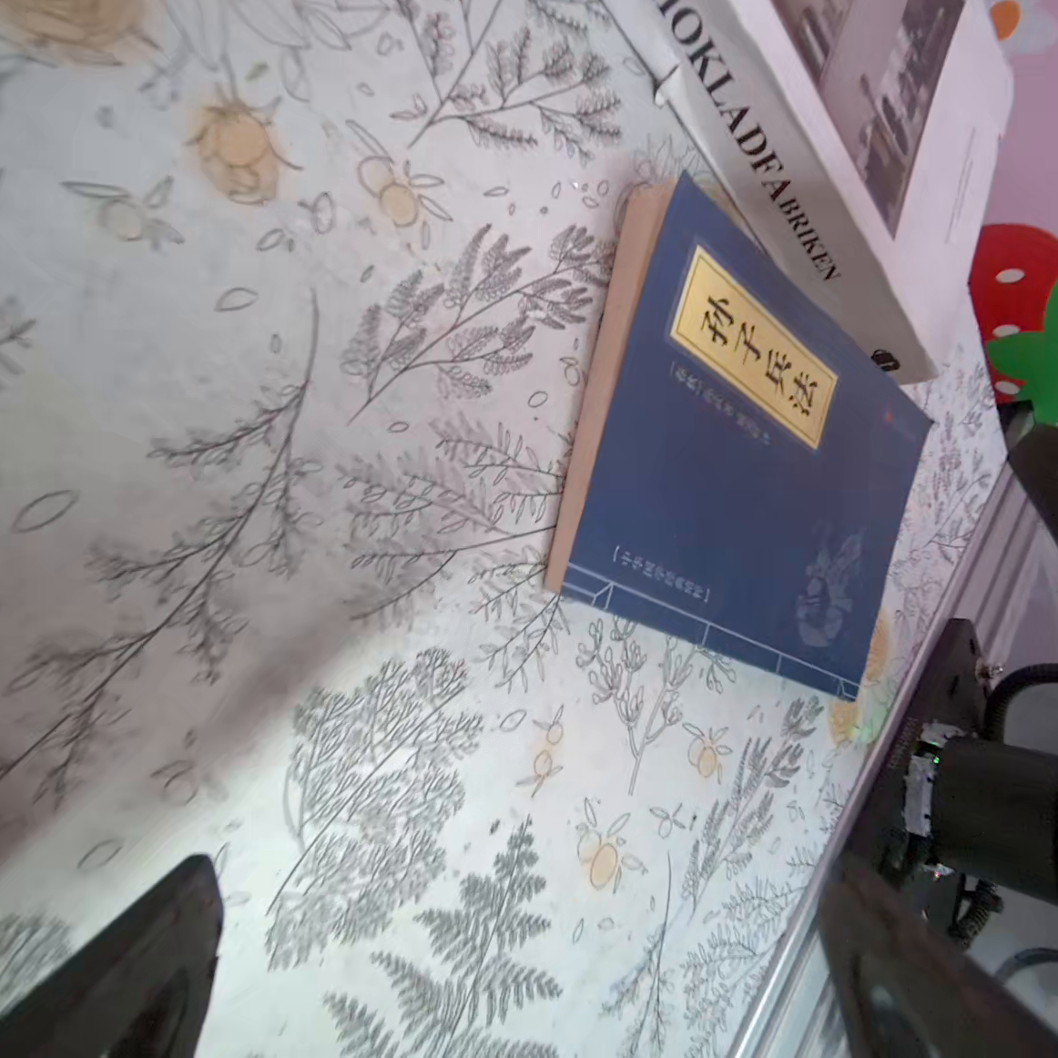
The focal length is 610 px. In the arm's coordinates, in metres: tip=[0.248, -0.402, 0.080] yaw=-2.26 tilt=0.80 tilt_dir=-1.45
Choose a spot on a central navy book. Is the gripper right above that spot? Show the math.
Central navy book: at (747, 437)
Where the gripper would land: (354, 784)
Error right in the image ≈ 0.138 m
Error up in the image ≈ 0.095 m
Image right, in the arm's axes = (cos(yaw), sin(yaw)) = (cos(-2.26), sin(-2.26)) = (-0.636, -0.772)
Image up, in the arm's axes = (-sin(yaw), cos(yaw)) = (0.772, -0.636)
Move = error right × image right + error up × image up = 0.138 × (-0.636, -0.772) + 0.095 × (0.772, -0.636) = (-0.014, -0.167) m
Target = tip + move = (0.248, -0.402) + (-0.014, -0.167) = (0.234, -0.569) m
Distance to move = √((-0.014)² + (-0.167)²) = 0.168 m
Lined up (within 0.02 m)? 0.168 ≥ 0.02, so no
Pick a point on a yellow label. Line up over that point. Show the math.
Yellow label: at (723, 327)
Where the gripper would land: (354, 784)
Error right in the image ≈ 0.119 m
Error up in the image ≈ 0.128 m
Image right, in the arm's axes = (cos(yaw), sin(yaw)) = (cos(-2.26), sin(-2.26)) = (-0.636, -0.772)
Image up, in the arm's axes = (-sin(yaw), cos(yaw)) = (0.772, -0.636)
Move = error right × image right + error up × image up = 0.119 × (-0.636, -0.772) + 0.128 × (0.772, -0.636) = (0.023, -0.173) m
Target = tip + move = (0.248, -0.402) + (0.023, -0.173) = (0.271, -0.575) m
Distance to move = √(0.023² + (-0.173)²) = 0.175 m
Already lined up (within 0.02 m)? 0.175 ≥ 0.02, so no
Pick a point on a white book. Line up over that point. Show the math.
White book: at (832, 76)
Where the gripper would land: (354, 784)
Error right in the image ≈ 0.157 m
Error up in the image ≈ 0.218 m
Image right, in the arm's axes = (cos(yaw), sin(yaw)) = (cos(-2.26), sin(-2.26)) = (-0.636, -0.772)
Image up, in the arm's axes = (-sin(yaw), cos(yaw)) = (0.772, -0.636)
Move = error right × image right + error up × image up = 0.157 × (-0.636, -0.772) + 0.218 × (0.772, -0.636) = (0.068, -0.260) m
Target = tip + move = (0.248, -0.402) + (0.068, -0.260) = (0.316, -0.662) m
Distance to move = √(0.068² + (-0.260)²) = 0.269 m
Already lined up (within 0.02 m)? 0.269 ≥ 0.02, so no
